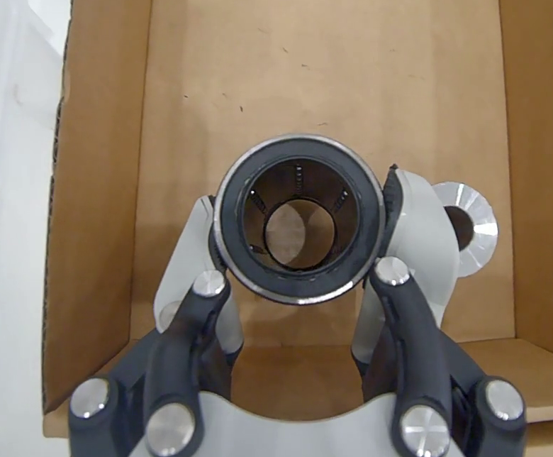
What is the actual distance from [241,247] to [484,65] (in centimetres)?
18.1

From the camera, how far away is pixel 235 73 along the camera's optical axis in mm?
178

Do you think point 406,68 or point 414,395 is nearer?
point 414,395

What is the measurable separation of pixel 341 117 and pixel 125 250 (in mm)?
126

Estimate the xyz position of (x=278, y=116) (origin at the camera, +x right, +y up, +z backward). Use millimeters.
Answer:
(0, 59, -178)

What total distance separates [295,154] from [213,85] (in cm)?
9.4

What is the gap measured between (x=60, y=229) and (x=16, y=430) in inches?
5.32

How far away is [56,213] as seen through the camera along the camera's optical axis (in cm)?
11.2

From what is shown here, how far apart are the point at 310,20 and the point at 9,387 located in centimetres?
24.6

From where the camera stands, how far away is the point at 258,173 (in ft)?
0.360

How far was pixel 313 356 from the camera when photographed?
168 millimetres

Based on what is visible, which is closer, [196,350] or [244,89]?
[196,350]

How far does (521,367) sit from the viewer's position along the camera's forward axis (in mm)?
141

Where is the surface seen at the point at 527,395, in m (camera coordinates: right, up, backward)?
(0.094, -0.064, -0.119)

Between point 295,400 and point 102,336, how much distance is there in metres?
0.081

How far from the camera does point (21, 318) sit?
0.597 ft

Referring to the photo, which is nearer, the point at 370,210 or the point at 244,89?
the point at 370,210

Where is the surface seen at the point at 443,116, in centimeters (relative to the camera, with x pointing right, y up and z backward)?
(9.3, 6.3, -17.7)

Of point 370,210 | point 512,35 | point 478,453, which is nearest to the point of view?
point 478,453

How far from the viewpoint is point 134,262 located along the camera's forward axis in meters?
0.176

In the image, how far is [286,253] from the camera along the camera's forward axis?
6.98 inches

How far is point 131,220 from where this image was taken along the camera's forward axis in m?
0.171

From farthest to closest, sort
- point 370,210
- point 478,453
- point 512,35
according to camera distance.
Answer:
1. point 512,35
2. point 370,210
3. point 478,453
